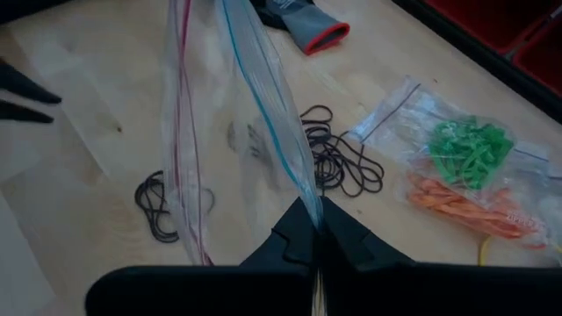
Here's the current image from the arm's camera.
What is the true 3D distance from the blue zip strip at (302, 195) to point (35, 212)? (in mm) ~314 mm
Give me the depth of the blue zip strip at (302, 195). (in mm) ~100 mm
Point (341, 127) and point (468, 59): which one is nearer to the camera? Point (341, 127)
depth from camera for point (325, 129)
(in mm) ~354 mm
